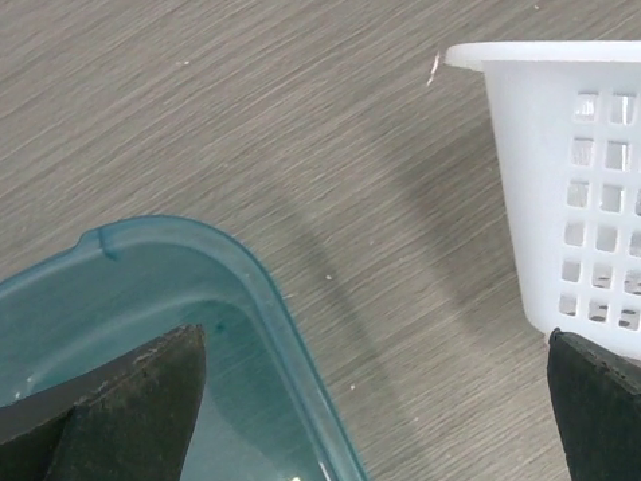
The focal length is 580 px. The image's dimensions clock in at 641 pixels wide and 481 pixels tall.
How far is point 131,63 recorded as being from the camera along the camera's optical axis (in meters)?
0.44

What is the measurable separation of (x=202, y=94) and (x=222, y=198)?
7.7 centimetres

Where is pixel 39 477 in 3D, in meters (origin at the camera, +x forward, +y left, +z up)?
(0.081, 0.038, -0.032)

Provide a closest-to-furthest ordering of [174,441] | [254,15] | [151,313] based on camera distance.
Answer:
1. [174,441]
2. [151,313]
3. [254,15]

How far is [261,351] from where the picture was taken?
38.5cm

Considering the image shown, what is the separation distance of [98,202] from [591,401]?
38.2 centimetres

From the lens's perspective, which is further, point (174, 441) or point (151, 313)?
point (151, 313)

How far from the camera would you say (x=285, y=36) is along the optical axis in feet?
1.39

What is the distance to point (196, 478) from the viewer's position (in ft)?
1.24

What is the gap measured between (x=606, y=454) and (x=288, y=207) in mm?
312

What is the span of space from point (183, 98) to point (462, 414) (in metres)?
0.29

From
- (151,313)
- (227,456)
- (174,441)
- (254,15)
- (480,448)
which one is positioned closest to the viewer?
(174,441)

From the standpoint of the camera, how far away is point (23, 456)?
0.08 metres

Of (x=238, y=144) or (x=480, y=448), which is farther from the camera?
(x=238, y=144)

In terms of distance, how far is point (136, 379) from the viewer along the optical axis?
4.39 inches

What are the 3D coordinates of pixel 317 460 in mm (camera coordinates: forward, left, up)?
(366, 1, -140)

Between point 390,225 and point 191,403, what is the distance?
258 millimetres

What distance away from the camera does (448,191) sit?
15.02 inches

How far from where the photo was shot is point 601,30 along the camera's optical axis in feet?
1.25

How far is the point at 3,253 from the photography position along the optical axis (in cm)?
43.2

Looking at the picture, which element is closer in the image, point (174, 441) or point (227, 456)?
point (174, 441)

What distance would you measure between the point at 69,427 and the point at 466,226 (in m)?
0.32

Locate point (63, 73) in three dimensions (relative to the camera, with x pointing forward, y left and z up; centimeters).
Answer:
(44.9, 18.4, 12.1)
